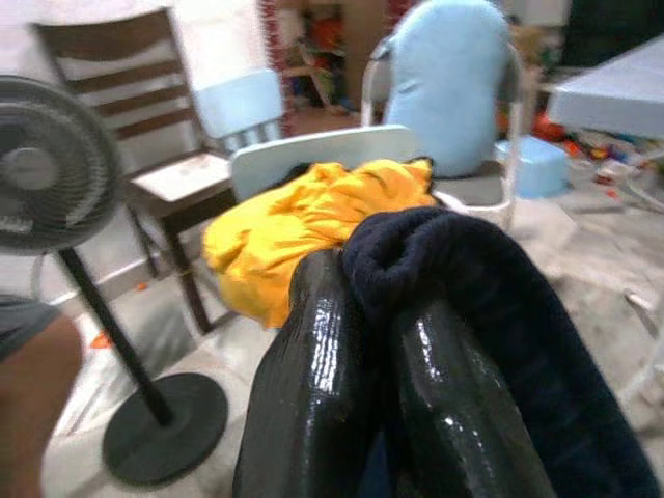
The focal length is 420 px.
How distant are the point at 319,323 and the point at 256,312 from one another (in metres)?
0.451

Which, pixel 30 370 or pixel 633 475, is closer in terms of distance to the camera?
pixel 633 475

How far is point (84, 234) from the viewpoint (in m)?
0.685

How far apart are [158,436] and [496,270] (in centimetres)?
109.2

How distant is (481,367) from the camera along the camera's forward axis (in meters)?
0.061

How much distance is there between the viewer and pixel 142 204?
43.76 inches

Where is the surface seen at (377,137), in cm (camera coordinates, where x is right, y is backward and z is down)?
(7.6, -84.0, -22.0)

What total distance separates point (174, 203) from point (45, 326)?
53.6 cm

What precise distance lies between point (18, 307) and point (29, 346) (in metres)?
0.057

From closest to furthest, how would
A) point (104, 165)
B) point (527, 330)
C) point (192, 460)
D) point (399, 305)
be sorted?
1. point (399, 305)
2. point (527, 330)
3. point (104, 165)
4. point (192, 460)

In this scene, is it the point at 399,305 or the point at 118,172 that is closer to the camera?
the point at 399,305

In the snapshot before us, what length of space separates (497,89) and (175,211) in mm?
880

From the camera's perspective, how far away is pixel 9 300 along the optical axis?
1.956 ft

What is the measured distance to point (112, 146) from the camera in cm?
68.5

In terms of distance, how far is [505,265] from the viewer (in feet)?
0.282

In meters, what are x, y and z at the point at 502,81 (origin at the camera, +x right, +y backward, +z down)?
(0.430, -1.110, -0.440)

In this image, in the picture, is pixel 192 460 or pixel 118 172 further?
pixel 192 460

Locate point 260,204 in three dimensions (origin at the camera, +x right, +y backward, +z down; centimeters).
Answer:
(-10.9, -59.4, -6.1)

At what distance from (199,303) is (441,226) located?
4.053ft

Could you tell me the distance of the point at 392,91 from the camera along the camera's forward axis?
116.7 centimetres

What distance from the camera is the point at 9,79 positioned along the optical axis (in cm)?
59.5

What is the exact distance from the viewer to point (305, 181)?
0.606 metres

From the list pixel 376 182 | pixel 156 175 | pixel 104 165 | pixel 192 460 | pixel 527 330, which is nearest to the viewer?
pixel 527 330
